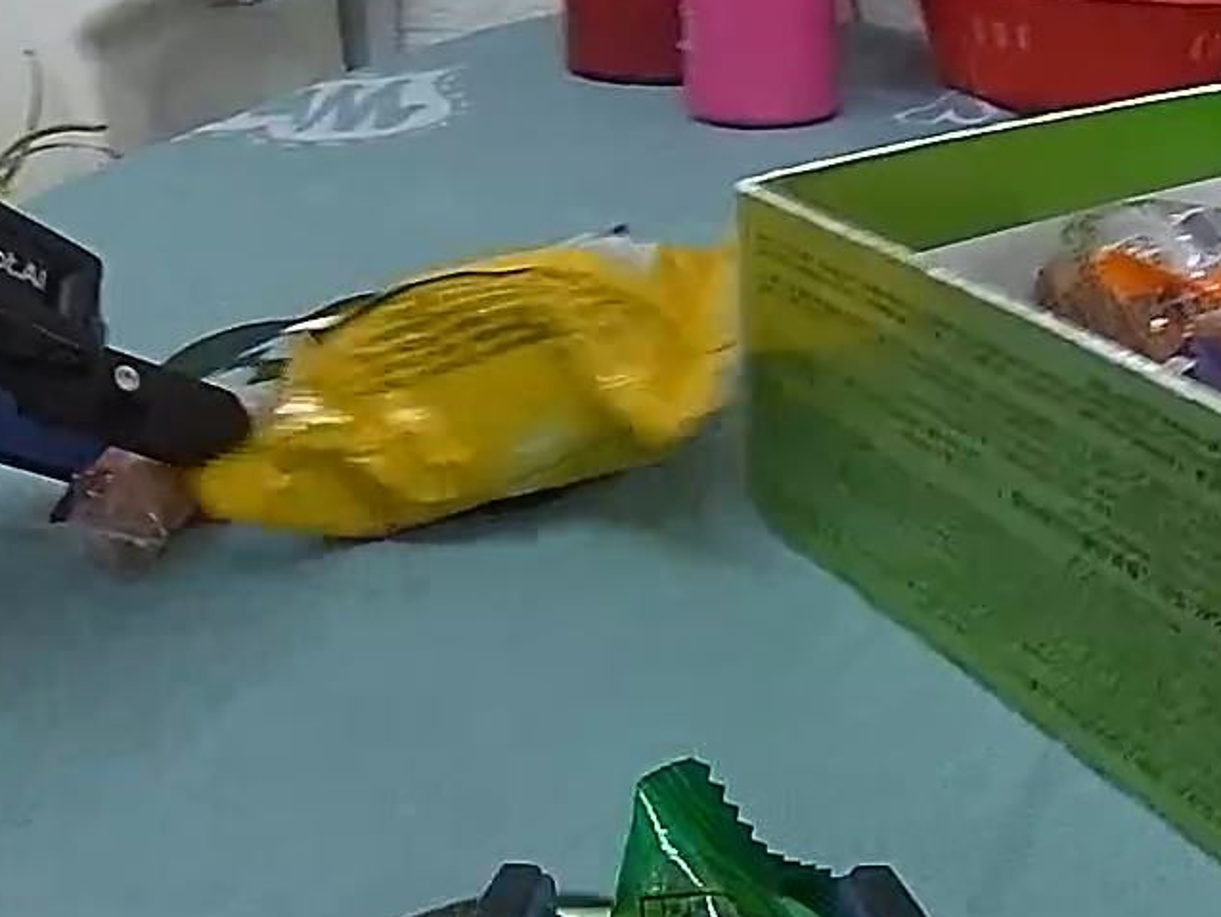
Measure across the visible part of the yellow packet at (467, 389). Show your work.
Actual size ≈ 4.5 cm
Edge pixels: (437, 275), (497, 500)
Size in the image = √((497 − 437)² + (500 − 275)²) = 233 px
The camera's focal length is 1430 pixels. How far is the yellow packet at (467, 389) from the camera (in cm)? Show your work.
Depth = focal length × actual size / size in the image = 1430 × 4.5 / 233 = 27.6 cm
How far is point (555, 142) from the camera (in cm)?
53.8
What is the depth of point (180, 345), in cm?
37.6
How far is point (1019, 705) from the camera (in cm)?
22.5
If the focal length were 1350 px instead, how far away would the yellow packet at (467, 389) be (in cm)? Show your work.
Depth = focal length × actual size / size in the image = 1350 × 4.5 / 233 = 26.1 cm
